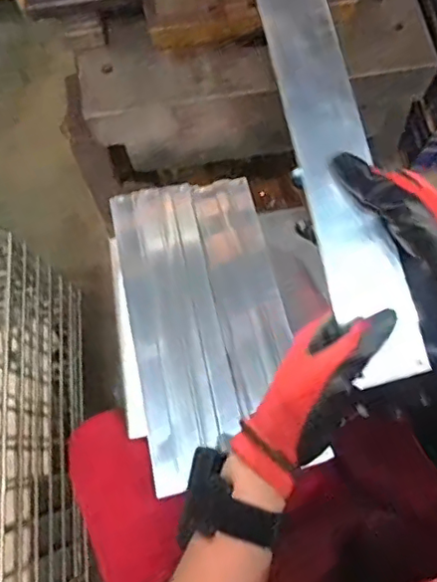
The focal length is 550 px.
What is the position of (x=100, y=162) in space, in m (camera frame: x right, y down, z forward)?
(-0.155, -0.170, 0.721)

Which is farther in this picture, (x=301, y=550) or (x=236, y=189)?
(x=236, y=189)

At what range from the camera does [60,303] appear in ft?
3.074

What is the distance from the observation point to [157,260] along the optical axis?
62.1cm

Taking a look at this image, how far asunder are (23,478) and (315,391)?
1.747 ft

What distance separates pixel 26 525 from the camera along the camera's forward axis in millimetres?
747

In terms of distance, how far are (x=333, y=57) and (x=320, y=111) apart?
2.07 inches

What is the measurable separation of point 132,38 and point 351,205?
0.295 m

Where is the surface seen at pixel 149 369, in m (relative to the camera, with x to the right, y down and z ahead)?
(-0.072, 0.081, 0.601)

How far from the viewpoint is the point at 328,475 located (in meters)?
0.617

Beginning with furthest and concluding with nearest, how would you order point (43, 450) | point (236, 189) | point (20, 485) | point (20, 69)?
point (20, 69)
point (43, 450)
point (20, 485)
point (236, 189)

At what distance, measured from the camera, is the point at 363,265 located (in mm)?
407

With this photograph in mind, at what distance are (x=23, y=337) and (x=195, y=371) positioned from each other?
343 millimetres

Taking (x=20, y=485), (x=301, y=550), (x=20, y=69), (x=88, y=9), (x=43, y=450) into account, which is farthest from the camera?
(x=20, y=69)

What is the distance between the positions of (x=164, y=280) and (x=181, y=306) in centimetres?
3.6

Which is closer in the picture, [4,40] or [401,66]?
[401,66]

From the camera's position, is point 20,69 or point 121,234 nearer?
point 121,234

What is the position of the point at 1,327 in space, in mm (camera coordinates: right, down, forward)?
(-282, 45, 738)

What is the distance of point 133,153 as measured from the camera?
0.612 meters

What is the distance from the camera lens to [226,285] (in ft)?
2.125

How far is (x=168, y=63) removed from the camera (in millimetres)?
541

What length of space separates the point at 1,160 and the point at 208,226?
80.0 cm

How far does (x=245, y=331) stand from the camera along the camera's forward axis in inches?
24.20
